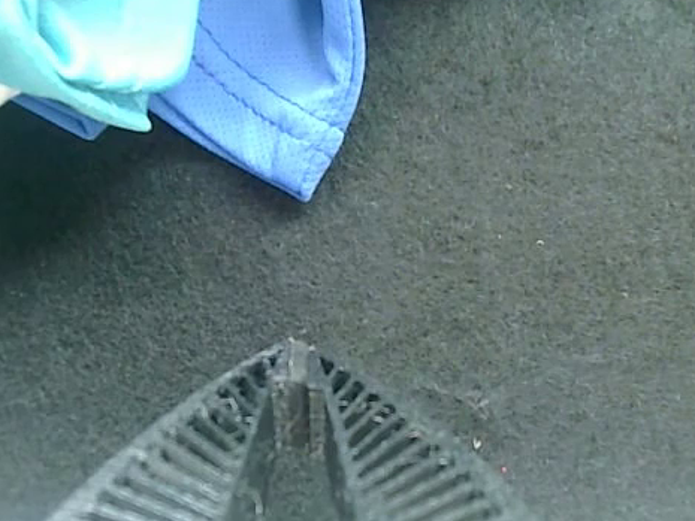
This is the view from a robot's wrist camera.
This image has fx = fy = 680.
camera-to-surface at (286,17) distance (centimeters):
14
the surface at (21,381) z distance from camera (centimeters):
14
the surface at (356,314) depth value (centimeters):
15
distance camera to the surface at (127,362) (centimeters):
14
